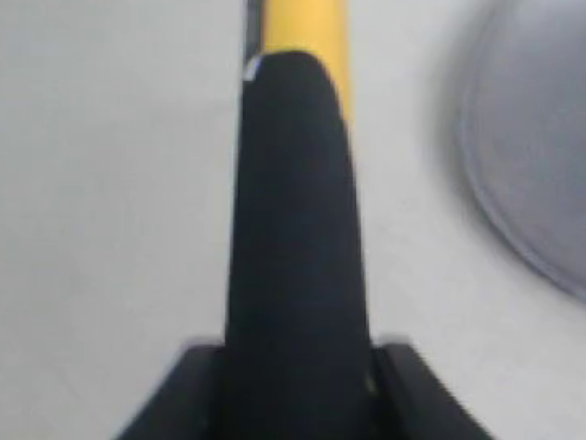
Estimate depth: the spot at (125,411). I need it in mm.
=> 355 millimeters
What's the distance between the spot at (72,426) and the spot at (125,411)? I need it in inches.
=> 1.2 inches
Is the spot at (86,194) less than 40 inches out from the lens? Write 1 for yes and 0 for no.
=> 1
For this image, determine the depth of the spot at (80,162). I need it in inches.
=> 18.1 inches
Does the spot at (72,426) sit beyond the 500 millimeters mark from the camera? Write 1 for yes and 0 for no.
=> 0
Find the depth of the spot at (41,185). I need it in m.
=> 0.468 meters
